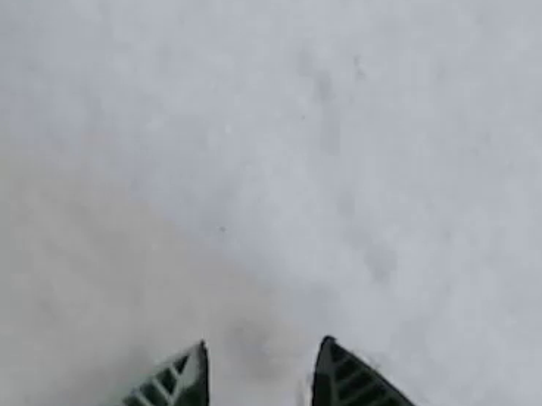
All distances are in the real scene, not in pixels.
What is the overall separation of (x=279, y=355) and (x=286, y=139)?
4.4 cm

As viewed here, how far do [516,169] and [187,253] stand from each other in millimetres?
67

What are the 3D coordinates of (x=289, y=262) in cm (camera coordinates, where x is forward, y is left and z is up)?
(13.4, -0.4, -1.2)

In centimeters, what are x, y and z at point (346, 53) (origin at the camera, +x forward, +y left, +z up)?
(13.4, -1.5, 2.9)

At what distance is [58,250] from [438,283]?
77 mm

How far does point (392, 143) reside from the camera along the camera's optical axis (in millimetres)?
134

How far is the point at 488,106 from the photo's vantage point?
0.134 metres

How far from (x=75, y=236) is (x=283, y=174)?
0.144ft

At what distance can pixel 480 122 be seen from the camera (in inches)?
5.26

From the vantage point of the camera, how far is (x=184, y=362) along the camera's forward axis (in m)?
0.118

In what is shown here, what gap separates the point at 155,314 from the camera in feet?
0.439

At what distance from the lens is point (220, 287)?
134mm

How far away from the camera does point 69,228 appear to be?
0.439 ft

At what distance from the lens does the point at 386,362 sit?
134mm

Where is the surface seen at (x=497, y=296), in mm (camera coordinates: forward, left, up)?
(134, -45, -19)

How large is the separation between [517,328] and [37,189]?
101 millimetres

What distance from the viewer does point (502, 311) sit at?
0.134 metres

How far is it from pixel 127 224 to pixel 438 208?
0.204ft
